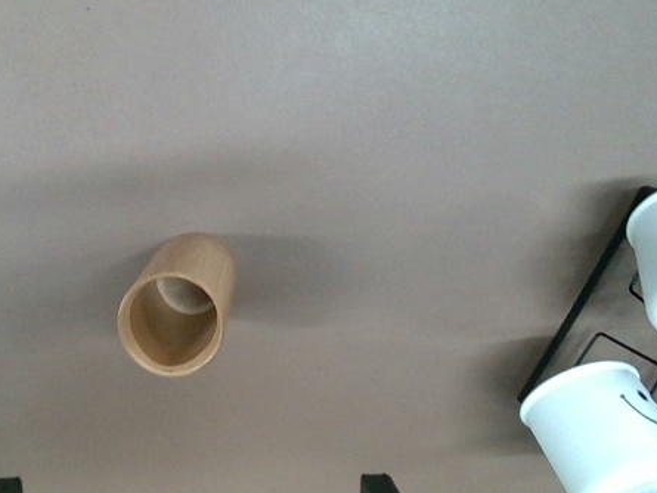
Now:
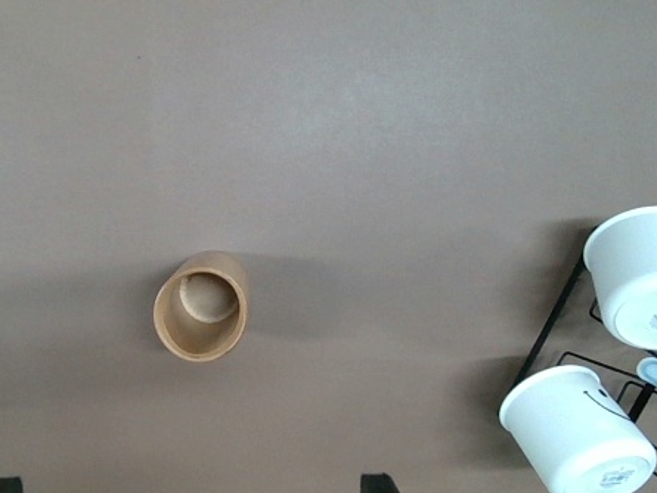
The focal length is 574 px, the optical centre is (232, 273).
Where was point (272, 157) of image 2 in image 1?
[253, 121]
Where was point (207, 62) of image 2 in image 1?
[169, 10]
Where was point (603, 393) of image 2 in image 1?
[643, 396]
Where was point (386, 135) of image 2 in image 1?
[388, 88]
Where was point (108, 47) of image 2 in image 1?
out of view
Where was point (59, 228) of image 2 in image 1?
[17, 214]
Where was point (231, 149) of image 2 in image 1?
[204, 115]
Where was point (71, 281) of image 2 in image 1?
[37, 272]
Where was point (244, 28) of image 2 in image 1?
out of view
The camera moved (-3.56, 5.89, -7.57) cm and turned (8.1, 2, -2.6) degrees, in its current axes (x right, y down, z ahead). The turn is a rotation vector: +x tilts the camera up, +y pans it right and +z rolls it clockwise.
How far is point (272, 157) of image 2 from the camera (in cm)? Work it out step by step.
In image 1: (253, 121)
Lens distortion: small
Corrected for the turn = (253, 121) rotated by (-8.1, -2, 2.6) degrees = (238, 206)
Parallax in y = 206 − 157 = 49 px
Pixels from centre = 206 − 273 = -67 px
Depth = (focal length × move down − pixels from centre × move ahead) ÷ parallax = (574 × 5.89 − (-67) × (-7.57)) ÷ 49 = (3380.86 − 507.19) ÷ 49 = 2873.67 ÷ 49 = 58.6 cm
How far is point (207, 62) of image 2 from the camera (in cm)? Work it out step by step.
In image 1: (169, 10)
Lens distortion: small
Corrected for the turn = (169, 10) rotated by (-8.1, -2, 2.6) degrees = (162, 99)
Parallax in x = 162 − 207 = -45 px
Pixels from centre = 162 − 232 = -70 px
Depth = (focal length × move right − pixels from centre × move ahead) ÷ parallax = (574 × (-3.56) − (-70) × (-7.57)) ÷ (-45) = (-2043.44 − 529.9) ÷ (-45) = -2573.34 ÷ (-45) = 57.2 cm
